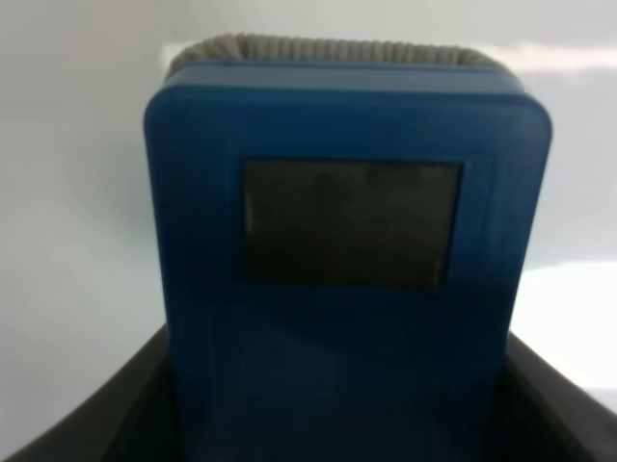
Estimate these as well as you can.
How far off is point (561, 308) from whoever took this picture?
Around 240 millimeters.

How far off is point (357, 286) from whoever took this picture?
Around 88 millimeters.

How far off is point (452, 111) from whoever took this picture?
Around 77 millimeters.

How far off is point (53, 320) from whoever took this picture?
Around 240 millimeters.

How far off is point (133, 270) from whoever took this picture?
Around 238 millimeters.

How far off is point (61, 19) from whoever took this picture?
Around 228 millimeters.

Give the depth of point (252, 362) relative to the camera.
It's about 93 millimeters away.

